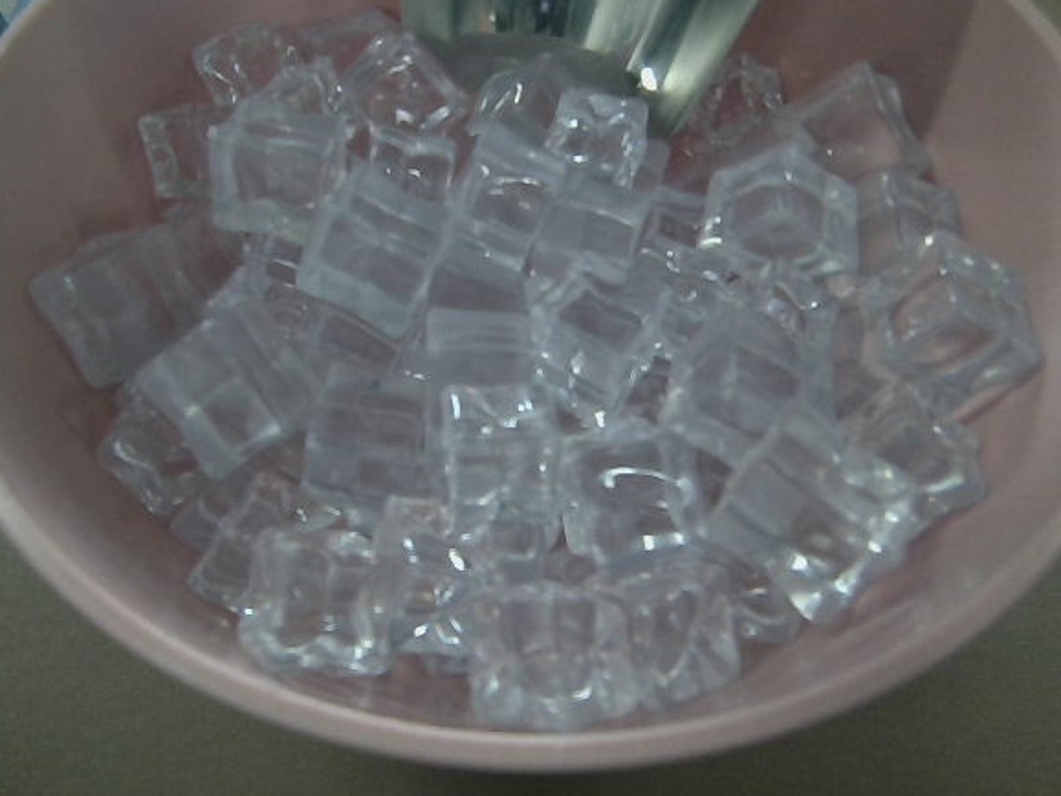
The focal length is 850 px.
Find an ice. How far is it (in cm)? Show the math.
Position in the image: (944, 310)
Opposite edges: (904, 259), (1002, 389)
Size in pixels = √((1002 - 904)² + (389 - 259)²) = 163 px
Actual size ≈ 3.0 cm
Depth = focal length × actual size / size in pixels = 850 × 3.0 / 163 = 15.6 cm
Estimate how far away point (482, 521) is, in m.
0.16
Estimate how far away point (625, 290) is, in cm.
17.4
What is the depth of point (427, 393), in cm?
16.9
